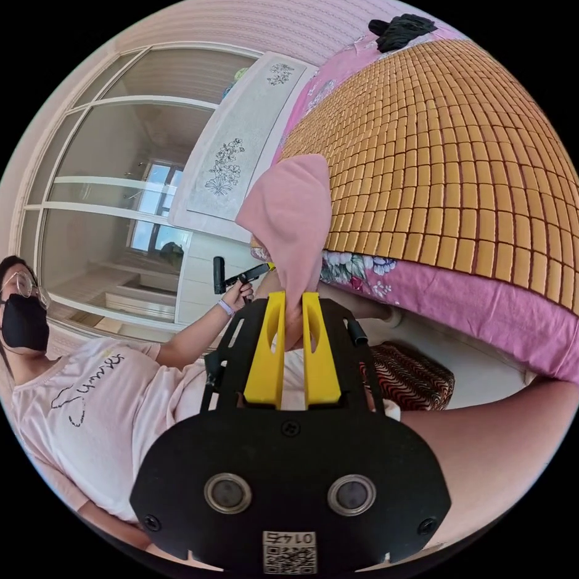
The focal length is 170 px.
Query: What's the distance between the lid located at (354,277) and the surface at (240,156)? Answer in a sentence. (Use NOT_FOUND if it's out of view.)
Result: NOT_FOUND
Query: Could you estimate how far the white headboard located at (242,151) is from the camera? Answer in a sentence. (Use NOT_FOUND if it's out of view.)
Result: Looking through the camera, the white headboard located at (242,151) is about 764 millimetres away.
